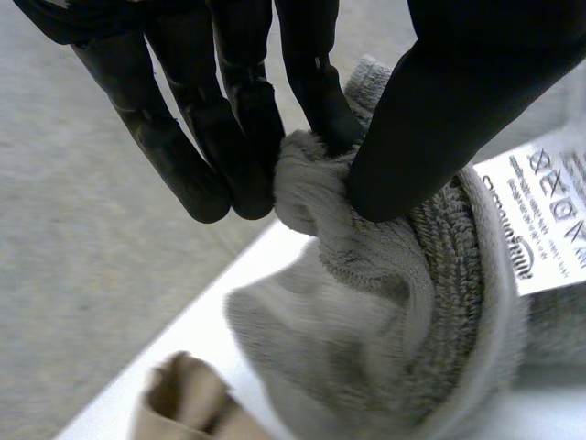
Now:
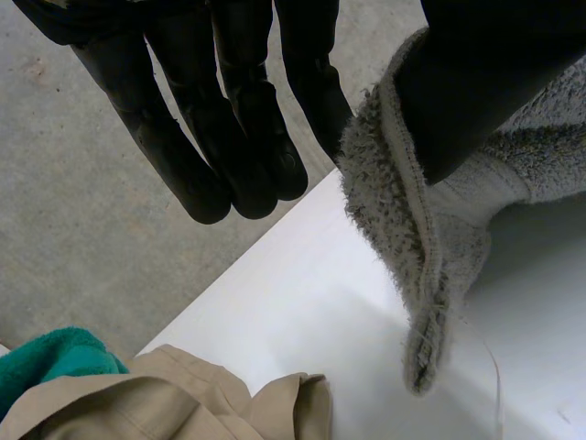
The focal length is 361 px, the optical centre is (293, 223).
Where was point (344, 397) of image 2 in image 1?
out of view
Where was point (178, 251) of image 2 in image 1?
[20, 368]
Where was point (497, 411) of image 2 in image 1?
out of view
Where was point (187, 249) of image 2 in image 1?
[35, 364]
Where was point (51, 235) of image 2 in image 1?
out of view
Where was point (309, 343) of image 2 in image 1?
out of view
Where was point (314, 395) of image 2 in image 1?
out of view
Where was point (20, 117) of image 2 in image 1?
out of view
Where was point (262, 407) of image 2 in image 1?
out of view
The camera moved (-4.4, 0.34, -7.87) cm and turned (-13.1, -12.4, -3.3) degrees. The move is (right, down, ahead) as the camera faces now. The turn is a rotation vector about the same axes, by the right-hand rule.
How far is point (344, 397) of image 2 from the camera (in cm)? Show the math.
Match in image 1: out of view, so can't triangulate
Depth by eye ≈ 25.7 cm
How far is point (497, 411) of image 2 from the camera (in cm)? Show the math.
Match in image 1: out of view, so can't triangulate
Depth by eye ≈ 18.8 cm
